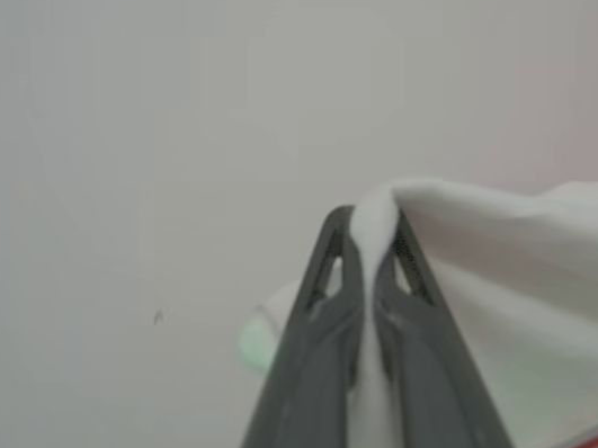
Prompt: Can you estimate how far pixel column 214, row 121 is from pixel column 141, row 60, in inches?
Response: The distance of pixel column 141, row 60 from pixel column 214, row 121 is about 1.9 inches.

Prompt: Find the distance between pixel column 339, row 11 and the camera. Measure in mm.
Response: Pixel column 339, row 11 has a depth from the camera of 272 millimetres.

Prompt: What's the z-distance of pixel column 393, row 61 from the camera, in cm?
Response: From the lens, pixel column 393, row 61 is about 27.8 centimetres away.

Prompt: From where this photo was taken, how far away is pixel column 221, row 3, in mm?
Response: The camera sees pixel column 221, row 3 at a depth of 274 millimetres.

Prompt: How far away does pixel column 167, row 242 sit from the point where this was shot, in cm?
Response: Seen from the camera, pixel column 167, row 242 lies at a depth of 30.4 centimetres.

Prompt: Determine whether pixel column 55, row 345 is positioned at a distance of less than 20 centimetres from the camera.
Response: No

